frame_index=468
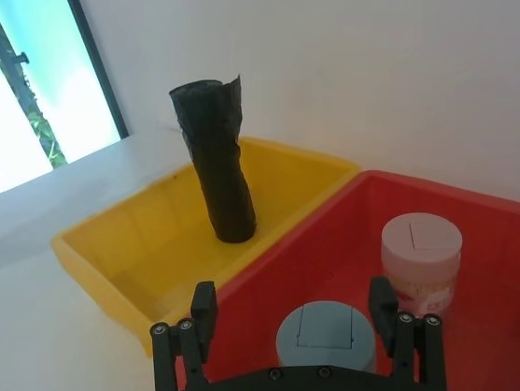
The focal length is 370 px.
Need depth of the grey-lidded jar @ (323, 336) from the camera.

7.2 in.

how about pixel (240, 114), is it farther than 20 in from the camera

No.

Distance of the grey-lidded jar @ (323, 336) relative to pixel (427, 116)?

10.6 in.

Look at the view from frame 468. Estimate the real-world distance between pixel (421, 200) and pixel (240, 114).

7.0 in.

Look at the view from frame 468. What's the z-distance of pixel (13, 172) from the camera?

82.3 in.

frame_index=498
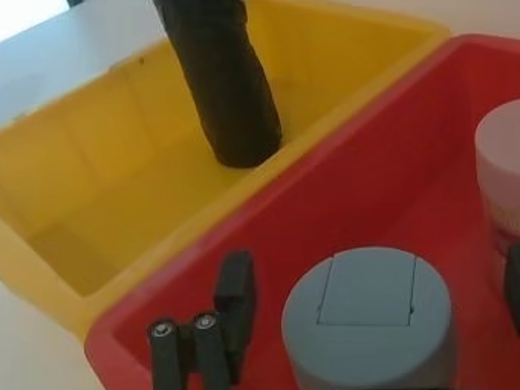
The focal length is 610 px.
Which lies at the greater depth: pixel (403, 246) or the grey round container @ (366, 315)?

Pixel (403, 246).

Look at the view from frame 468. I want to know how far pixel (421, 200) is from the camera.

12.1 in.

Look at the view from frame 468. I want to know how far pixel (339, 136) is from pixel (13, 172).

86.5 in.

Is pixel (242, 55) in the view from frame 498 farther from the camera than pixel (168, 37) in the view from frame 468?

No.

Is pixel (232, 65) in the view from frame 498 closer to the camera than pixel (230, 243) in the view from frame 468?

Yes.

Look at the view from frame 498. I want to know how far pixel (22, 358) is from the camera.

12.5 in.

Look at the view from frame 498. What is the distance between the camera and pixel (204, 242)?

9.4 in.

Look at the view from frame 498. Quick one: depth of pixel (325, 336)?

6.8 in.

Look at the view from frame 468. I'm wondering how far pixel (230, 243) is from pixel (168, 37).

15.3 in.

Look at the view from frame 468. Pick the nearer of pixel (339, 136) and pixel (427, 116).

Pixel (427, 116).

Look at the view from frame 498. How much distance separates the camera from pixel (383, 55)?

14.2 in.

